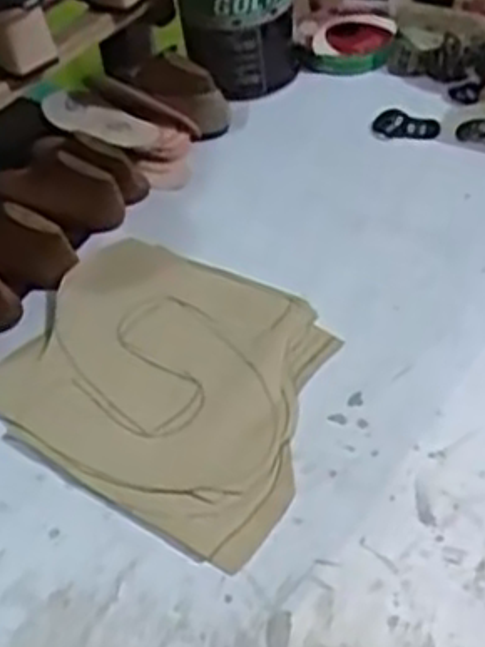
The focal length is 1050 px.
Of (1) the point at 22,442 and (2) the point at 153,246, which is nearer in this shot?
(1) the point at 22,442

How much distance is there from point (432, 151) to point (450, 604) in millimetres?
450

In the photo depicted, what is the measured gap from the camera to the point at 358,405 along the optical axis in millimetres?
740

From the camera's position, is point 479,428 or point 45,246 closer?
point 479,428

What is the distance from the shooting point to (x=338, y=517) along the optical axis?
2.211 feet

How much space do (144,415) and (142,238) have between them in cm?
20.2

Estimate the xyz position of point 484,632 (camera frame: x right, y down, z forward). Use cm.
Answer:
(14.1, 18.0, 60.5)

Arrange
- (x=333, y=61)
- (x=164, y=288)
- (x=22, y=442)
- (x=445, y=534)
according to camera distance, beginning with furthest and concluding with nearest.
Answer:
(x=333, y=61) > (x=164, y=288) > (x=22, y=442) > (x=445, y=534)

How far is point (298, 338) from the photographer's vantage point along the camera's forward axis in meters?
0.782

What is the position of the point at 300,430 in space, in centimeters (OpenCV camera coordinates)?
(4.0, 7.4, 72.2)

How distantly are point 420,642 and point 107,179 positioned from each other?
0.472m

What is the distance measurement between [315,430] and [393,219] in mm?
232

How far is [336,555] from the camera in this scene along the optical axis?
2.146 ft

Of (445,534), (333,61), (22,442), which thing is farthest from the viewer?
(333,61)

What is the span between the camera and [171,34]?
3.515 ft

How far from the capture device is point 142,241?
89.0 cm

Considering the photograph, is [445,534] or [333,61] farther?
[333,61]

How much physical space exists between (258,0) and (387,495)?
19.78 inches

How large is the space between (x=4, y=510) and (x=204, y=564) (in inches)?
5.76

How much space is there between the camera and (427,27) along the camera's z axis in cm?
106.3

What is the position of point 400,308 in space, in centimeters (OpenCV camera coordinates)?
(12.1, -1.1, 80.2)

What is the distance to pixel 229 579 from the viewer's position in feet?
2.135

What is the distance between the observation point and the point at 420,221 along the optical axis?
33.77 inches
